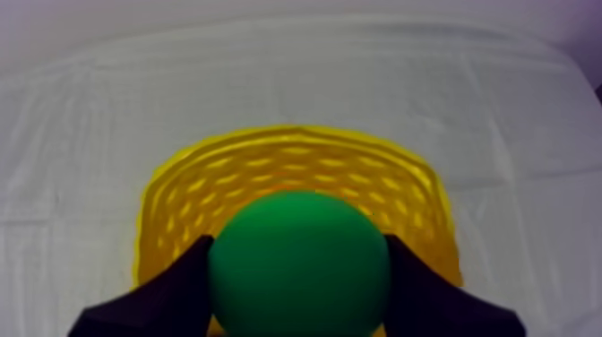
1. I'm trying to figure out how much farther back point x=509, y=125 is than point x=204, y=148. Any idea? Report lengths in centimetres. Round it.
about 16 cm
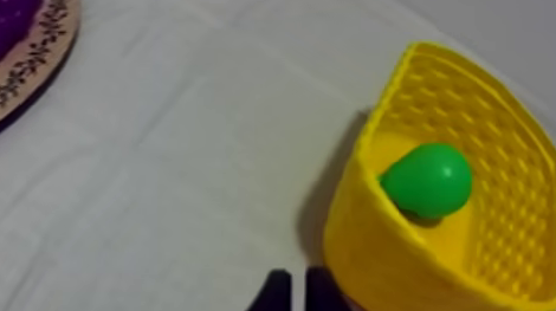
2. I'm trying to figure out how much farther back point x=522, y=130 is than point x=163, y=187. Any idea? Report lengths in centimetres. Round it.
about 7 cm
